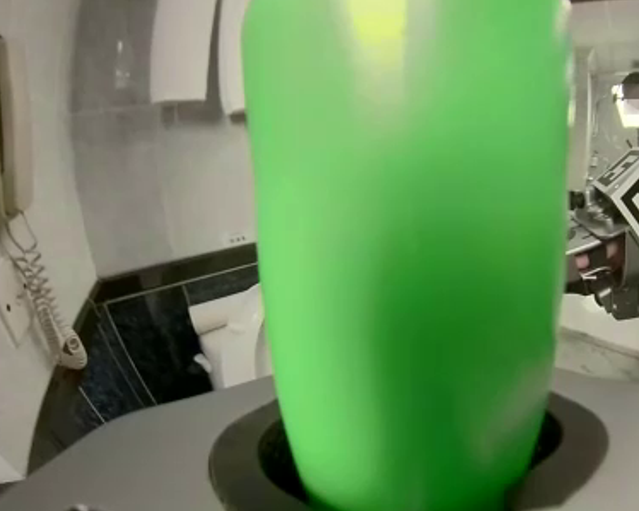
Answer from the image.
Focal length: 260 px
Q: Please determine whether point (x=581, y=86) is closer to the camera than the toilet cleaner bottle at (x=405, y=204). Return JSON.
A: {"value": false}
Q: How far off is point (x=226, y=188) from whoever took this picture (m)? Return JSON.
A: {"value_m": 0.747}
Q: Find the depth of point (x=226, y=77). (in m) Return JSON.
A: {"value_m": 0.573}
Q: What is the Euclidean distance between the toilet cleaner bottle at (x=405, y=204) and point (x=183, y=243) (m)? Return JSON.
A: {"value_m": 0.802}
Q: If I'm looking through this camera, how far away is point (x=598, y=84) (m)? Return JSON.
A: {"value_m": 1.162}
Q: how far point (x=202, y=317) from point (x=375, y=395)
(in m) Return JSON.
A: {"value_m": 0.796}
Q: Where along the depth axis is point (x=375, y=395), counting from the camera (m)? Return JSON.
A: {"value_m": 0.047}
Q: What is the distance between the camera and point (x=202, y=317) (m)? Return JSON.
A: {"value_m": 0.749}
